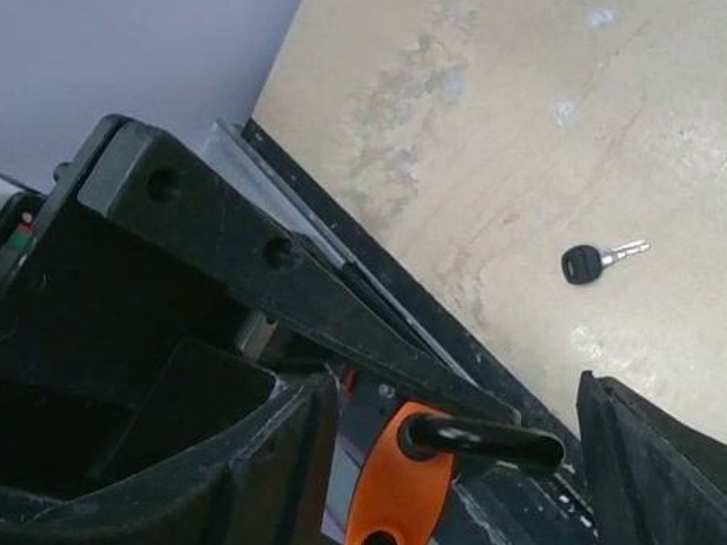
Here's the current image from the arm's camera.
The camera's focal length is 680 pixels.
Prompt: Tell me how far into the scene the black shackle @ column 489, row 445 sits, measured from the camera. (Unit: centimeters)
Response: about 14.8 centimeters

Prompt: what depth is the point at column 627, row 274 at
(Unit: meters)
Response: about 0.435 meters

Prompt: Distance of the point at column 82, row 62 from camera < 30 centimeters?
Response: no

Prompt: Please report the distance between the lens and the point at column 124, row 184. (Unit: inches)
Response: about 5.9 inches

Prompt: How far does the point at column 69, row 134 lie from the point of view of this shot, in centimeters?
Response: about 69.6 centimeters

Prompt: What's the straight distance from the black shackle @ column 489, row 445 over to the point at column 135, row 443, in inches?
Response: about 3.7 inches

